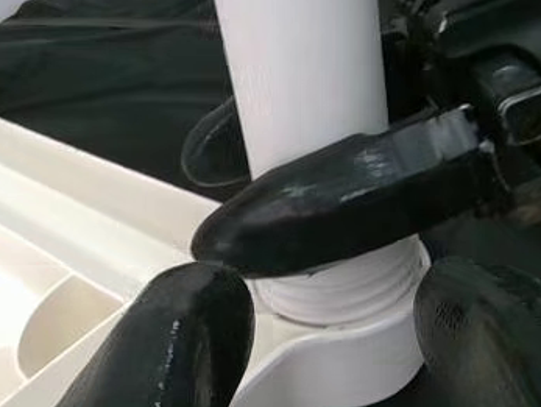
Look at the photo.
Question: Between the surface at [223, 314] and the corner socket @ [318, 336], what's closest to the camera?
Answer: The surface at [223, 314]

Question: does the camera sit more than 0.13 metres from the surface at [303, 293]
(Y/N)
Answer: Y

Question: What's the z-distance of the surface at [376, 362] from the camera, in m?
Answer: 0.182 metres

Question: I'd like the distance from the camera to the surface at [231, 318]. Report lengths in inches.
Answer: 3.5 inches

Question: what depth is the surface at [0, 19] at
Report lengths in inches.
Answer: 23.8 inches

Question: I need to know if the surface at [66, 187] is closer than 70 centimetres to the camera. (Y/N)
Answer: Y

